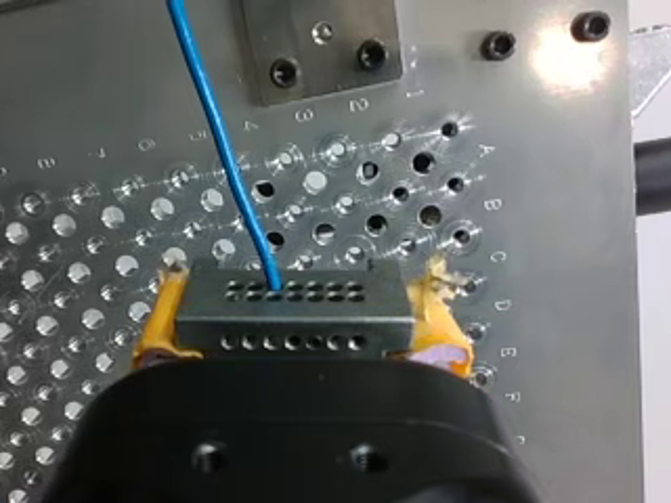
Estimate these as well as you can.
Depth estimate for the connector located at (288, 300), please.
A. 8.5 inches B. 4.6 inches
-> B.
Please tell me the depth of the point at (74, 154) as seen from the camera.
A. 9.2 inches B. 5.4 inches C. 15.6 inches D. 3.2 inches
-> A.
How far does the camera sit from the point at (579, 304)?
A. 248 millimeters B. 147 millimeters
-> A.
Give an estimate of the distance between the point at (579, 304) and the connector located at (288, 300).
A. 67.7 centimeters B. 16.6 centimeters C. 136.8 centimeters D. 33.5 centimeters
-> B.
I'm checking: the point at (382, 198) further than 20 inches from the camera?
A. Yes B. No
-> B.
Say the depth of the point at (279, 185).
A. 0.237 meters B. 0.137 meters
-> A.
